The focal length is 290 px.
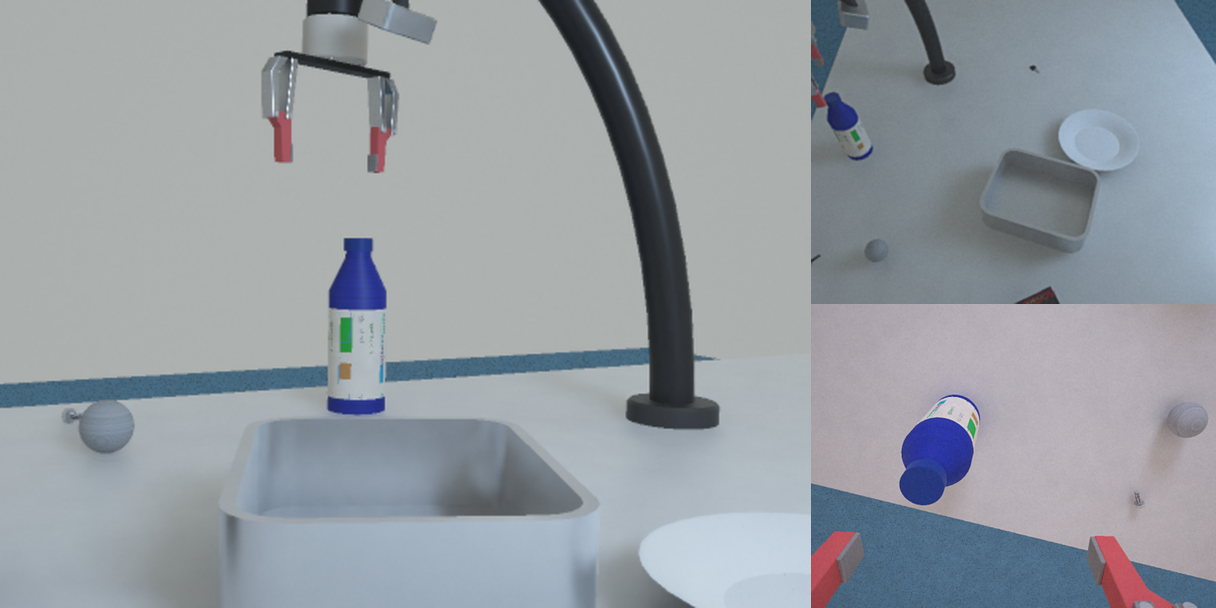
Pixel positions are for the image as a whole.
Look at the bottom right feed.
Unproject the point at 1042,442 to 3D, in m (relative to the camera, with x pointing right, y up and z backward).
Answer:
(0.037, 0.017, -0.380)

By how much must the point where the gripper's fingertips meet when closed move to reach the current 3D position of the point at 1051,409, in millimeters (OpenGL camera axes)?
(64, 98, -227)

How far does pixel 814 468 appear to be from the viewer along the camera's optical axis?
379 mm

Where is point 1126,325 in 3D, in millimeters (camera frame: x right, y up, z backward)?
(127, 146, -331)

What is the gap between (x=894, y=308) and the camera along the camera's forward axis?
12.36 inches

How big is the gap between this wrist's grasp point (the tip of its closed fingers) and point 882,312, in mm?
291

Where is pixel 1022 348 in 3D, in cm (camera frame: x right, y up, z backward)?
(1.0, 12.3, -33.5)

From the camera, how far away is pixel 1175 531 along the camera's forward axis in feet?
1.459

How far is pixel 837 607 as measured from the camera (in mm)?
1269

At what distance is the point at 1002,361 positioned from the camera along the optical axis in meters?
0.339

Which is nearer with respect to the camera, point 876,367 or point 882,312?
point 882,312

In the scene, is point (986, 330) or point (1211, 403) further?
point (1211, 403)

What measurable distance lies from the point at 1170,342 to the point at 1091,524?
0.844 feet

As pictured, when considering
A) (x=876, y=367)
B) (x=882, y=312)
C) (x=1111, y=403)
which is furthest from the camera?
(x=1111, y=403)

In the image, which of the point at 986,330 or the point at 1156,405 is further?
the point at 1156,405

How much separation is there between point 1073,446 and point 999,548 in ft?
2.968

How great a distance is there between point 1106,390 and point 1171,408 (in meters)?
0.089

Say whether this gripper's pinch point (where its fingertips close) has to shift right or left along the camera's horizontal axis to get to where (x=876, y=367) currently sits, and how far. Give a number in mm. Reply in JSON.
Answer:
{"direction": "left", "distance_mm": 140}

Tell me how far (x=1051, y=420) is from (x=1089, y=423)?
4.8 centimetres

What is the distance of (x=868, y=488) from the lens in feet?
1.290

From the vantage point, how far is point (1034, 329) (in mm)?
328

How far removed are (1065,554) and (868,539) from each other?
78.6 centimetres

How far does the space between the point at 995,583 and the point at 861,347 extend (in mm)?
1150

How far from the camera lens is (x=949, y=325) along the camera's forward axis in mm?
323

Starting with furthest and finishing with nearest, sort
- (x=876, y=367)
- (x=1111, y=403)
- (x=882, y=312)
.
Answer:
(x=1111, y=403) → (x=876, y=367) → (x=882, y=312)

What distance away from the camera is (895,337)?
325 millimetres
